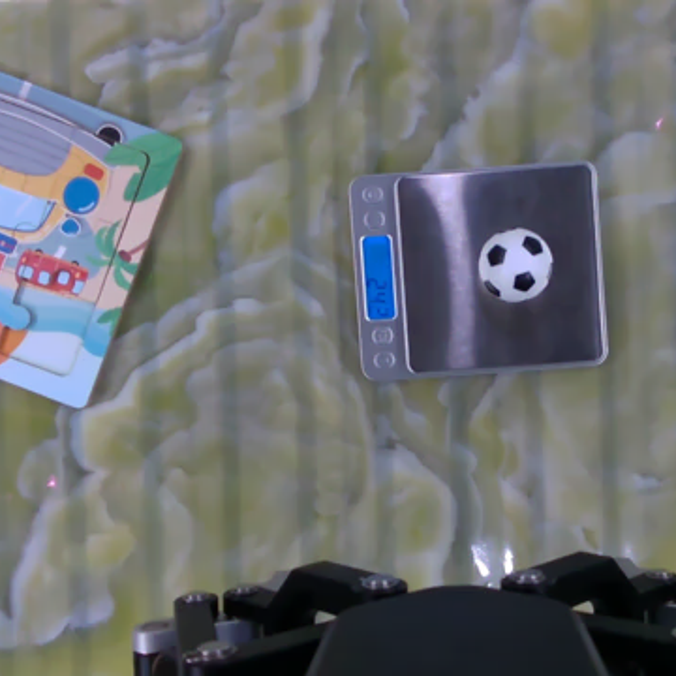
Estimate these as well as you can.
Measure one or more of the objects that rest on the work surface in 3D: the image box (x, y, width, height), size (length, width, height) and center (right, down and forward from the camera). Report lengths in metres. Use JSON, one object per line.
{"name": "silver digital scale", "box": [349, 163, 259, 218], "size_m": [0.128, 0.106, 0.050], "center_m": [0.072, -0.035, 0.424]}

